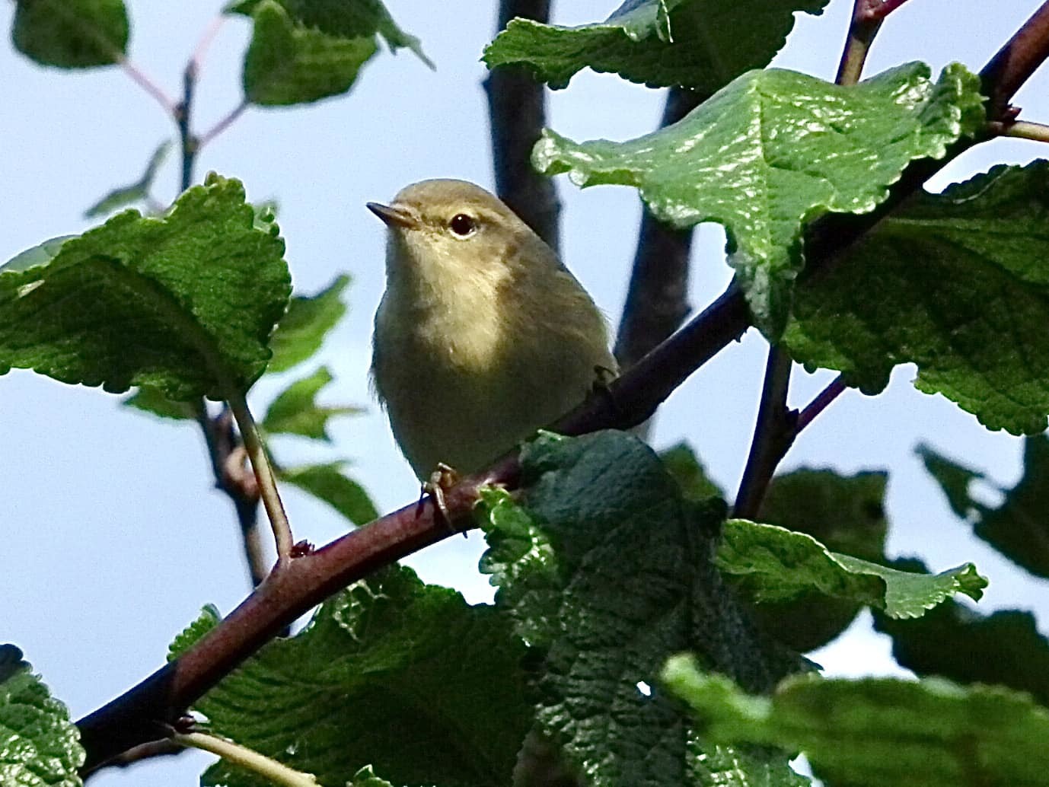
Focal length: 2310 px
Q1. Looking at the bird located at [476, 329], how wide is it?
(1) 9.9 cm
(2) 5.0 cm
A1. 2

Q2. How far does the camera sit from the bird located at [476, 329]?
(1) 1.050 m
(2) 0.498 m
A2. 2

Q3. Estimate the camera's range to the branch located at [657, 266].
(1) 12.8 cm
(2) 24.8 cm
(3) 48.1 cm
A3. 3

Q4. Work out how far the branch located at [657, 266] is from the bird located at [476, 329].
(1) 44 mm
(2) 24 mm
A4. 1

